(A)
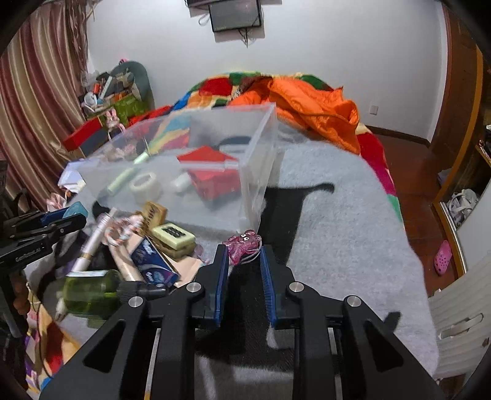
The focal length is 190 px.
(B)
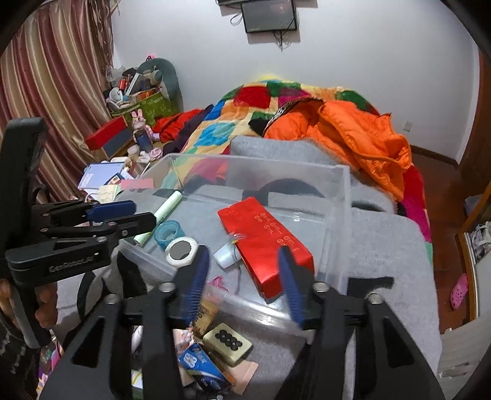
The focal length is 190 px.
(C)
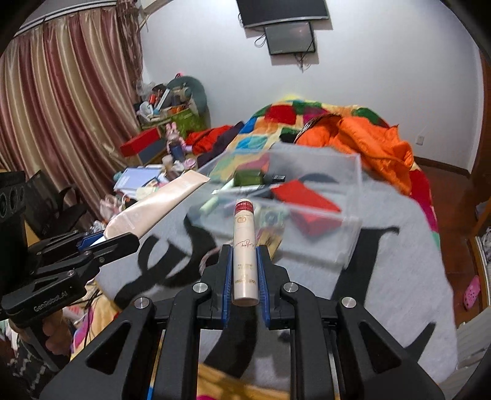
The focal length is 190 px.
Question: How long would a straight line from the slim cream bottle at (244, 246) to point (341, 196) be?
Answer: 25.7 centimetres

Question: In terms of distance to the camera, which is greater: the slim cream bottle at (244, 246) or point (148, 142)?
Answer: point (148, 142)

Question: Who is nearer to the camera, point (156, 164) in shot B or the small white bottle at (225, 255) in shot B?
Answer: the small white bottle at (225, 255) in shot B

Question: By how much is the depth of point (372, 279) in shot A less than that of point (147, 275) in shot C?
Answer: 11.0 centimetres

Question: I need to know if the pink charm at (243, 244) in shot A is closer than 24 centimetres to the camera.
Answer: yes

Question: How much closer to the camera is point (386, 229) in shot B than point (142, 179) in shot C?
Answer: 71.5 centimetres

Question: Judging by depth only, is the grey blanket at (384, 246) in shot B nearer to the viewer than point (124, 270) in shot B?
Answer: yes

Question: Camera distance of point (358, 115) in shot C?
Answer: 70.9 centimetres

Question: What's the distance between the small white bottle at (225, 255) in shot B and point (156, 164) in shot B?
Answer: 17.3 centimetres

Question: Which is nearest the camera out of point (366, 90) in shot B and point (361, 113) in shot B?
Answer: point (361, 113) in shot B

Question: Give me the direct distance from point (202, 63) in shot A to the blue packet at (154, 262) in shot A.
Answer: 180.9 centimetres

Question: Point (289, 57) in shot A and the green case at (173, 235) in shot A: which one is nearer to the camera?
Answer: the green case at (173, 235) in shot A

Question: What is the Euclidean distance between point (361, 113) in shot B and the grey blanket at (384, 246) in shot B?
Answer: 37.2 centimetres

